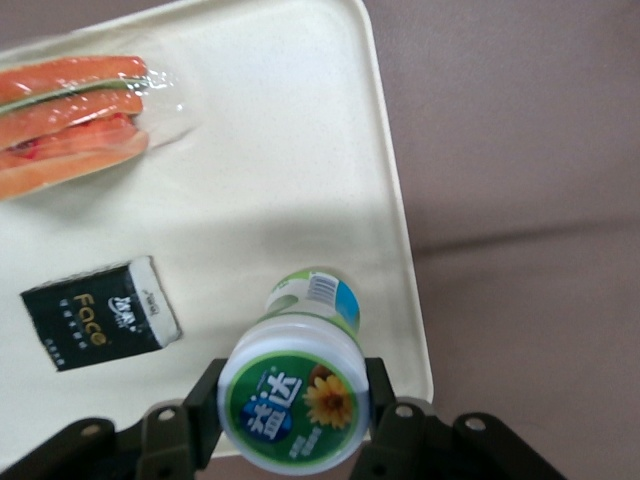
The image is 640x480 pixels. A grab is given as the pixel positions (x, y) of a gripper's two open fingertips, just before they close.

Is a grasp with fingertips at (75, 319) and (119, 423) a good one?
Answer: No

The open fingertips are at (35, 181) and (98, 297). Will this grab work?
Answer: No

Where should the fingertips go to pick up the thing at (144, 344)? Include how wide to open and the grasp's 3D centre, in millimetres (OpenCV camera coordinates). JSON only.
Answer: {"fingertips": [[86, 252], [132, 362]], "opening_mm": 76, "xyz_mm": [-133, 43, 238]}

